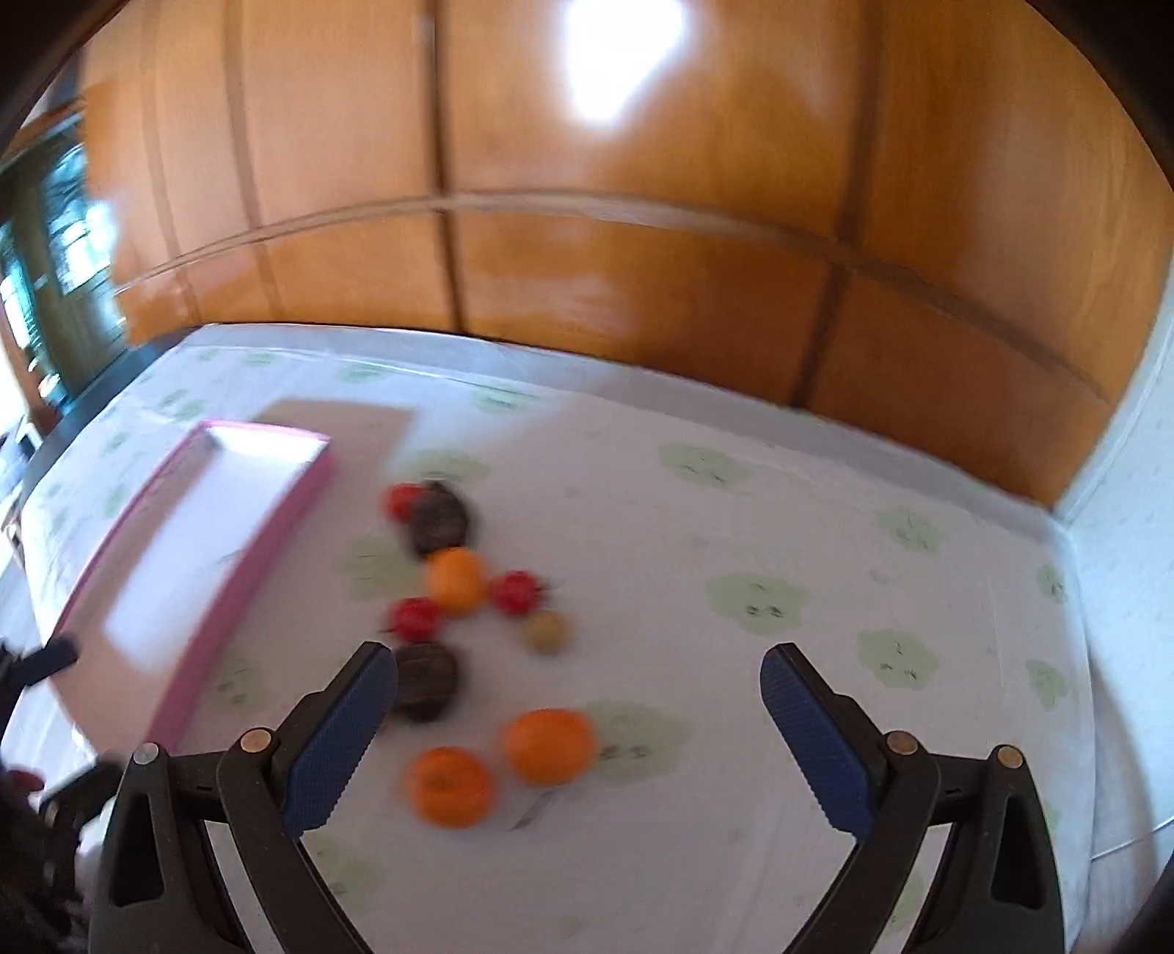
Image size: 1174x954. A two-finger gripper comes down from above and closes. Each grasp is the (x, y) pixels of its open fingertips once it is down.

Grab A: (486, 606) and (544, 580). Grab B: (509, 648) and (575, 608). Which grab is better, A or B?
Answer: B

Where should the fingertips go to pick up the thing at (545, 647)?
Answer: [[506, 655], [545, 572]]

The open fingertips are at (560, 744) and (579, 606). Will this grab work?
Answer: No

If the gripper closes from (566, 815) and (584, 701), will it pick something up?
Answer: Yes

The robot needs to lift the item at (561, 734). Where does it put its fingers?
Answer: [[546, 831], [555, 680]]

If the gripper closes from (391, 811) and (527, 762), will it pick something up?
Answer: No

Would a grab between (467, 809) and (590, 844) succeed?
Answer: No

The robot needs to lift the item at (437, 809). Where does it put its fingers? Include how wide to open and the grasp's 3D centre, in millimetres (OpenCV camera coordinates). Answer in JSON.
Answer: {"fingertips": [[436, 845], [481, 738]], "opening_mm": 61, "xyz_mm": [-57, 134, 181]}

